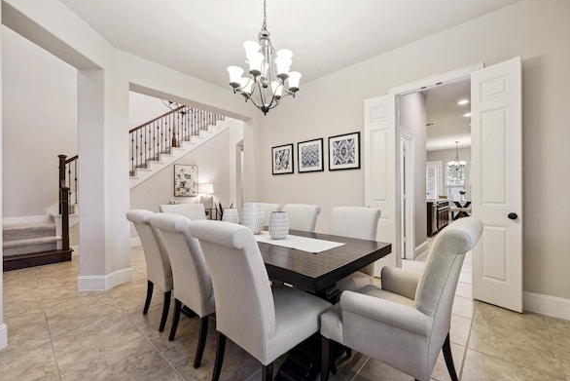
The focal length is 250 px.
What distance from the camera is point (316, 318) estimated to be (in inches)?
54.1

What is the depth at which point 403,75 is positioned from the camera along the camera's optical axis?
2950 mm

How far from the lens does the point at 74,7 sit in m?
2.36

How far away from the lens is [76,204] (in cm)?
469

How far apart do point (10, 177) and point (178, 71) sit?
3.46m

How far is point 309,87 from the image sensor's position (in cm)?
391

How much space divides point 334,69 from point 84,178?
11.2ft

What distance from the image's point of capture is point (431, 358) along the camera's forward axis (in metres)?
1.09

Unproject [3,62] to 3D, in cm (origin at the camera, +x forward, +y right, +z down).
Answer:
(421, -461, -210)

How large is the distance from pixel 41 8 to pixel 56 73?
3446mm

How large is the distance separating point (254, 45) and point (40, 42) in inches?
81.6

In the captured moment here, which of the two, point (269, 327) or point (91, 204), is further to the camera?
point (91, 204)

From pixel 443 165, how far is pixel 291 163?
8.61 m

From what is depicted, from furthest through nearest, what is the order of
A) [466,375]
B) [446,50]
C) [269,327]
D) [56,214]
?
[56,214] > [446,50] > [466,375] > [269,327]

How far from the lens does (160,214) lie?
171cm

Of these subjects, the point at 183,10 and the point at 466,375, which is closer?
the point at 466,375

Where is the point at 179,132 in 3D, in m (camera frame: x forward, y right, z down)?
(6.55, -2.72, -1.52)

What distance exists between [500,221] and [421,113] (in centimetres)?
288

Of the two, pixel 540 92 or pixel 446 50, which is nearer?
pixel 540 92

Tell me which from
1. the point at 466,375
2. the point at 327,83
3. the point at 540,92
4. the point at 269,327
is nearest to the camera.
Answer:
the point at 269,327

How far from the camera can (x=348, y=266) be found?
1403 mm

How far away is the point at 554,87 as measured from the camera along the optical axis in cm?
208

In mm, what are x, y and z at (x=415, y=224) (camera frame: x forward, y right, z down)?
(4122, 2186, 564)
